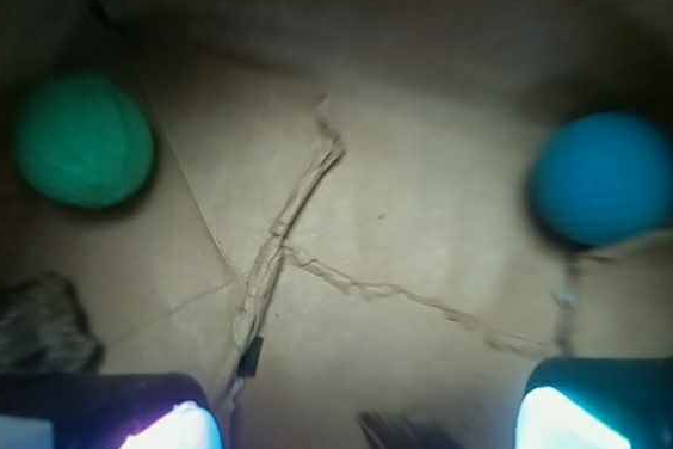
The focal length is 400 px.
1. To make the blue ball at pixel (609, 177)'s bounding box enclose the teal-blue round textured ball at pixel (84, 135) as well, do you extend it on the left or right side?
Left
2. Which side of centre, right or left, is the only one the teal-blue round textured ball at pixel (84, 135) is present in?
Left
